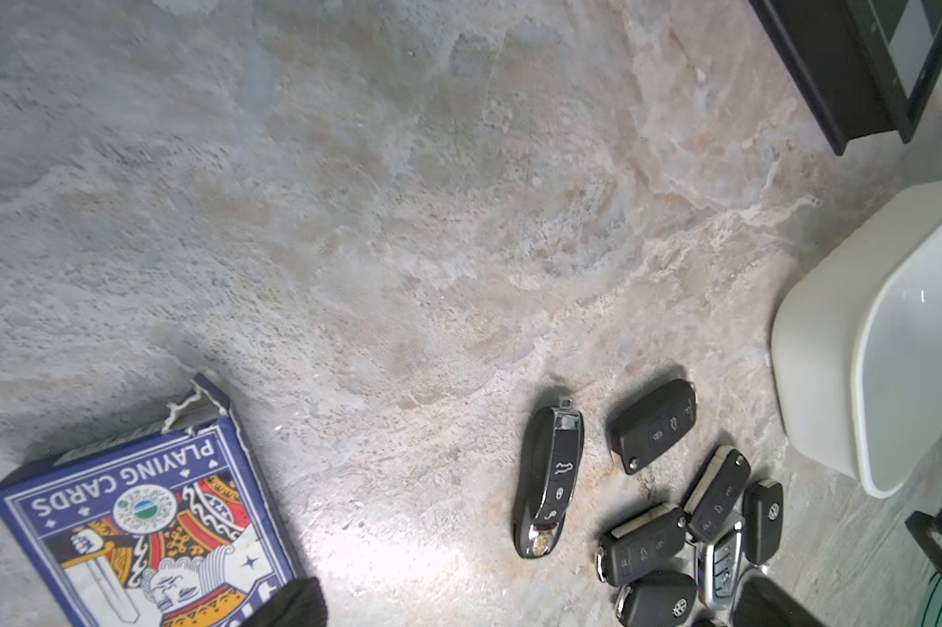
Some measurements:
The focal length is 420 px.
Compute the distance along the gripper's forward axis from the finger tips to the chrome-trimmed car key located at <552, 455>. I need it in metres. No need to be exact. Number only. 0.10
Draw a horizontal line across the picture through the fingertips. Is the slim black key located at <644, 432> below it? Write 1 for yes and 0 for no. 0
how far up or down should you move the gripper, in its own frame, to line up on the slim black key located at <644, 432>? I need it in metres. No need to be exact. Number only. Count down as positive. 0.06
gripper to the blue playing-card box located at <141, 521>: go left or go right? left
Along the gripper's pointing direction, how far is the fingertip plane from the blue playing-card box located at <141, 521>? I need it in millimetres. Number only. 34
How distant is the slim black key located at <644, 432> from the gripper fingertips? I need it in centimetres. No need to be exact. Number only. 16
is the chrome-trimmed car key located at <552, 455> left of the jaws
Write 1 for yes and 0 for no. 0
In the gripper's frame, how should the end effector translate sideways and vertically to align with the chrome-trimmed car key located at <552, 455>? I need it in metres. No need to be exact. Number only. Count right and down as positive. [0.01, 0.05]
